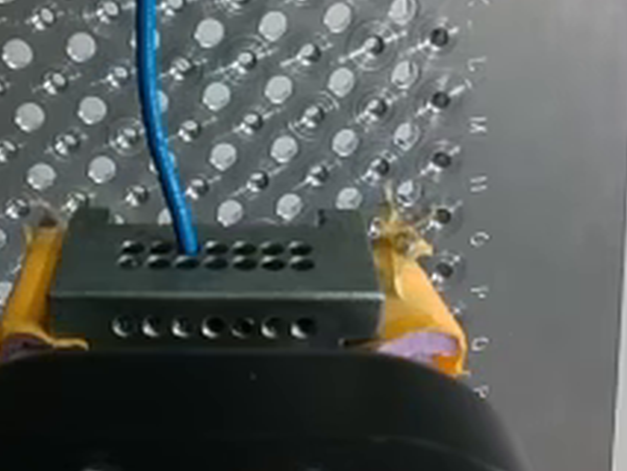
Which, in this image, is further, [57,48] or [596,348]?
[596,348]

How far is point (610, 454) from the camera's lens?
1.150 ft

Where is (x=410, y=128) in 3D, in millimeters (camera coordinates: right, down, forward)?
(31, -35, 290)

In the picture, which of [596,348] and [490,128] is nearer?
[490,128]

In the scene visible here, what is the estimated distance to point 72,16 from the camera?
0.862 ft

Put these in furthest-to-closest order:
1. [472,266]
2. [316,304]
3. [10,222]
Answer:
1. [472,266]
2. [10,222]
3. [316,304]

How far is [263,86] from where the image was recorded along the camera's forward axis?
27.9 centimetres

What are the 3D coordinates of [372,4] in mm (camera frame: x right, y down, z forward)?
(18, -71, 273)

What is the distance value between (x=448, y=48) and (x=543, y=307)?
3.94 inches

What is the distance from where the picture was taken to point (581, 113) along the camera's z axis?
0.30m

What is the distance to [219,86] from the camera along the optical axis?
277 mm

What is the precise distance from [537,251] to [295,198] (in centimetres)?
8.5

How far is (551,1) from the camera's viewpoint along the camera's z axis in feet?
0.92

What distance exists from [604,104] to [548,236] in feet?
0.16

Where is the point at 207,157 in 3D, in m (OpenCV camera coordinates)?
(-0.034, -0.025, 0.285)

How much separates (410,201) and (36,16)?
135 millimetres

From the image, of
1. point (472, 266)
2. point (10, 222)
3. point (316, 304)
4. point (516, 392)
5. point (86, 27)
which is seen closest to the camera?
point (316, 304)

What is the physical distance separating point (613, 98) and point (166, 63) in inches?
5.65

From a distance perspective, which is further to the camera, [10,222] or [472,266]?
[472,266]

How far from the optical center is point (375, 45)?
0.914 feet

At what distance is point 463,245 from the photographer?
0.31 m

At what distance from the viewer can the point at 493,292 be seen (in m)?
0.32

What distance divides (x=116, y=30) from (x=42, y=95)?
3.2cm
